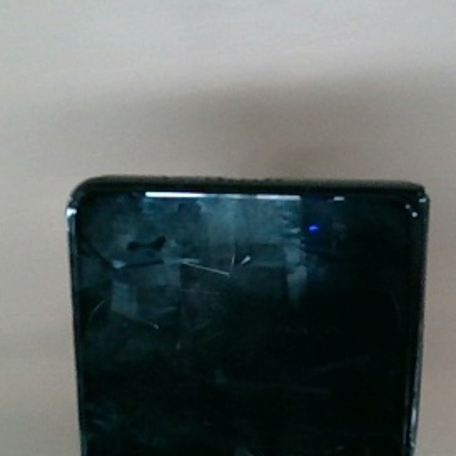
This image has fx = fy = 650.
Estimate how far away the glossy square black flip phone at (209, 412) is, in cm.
13.0
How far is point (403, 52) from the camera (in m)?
0.247
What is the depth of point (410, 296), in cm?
12.2
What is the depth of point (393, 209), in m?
0.119
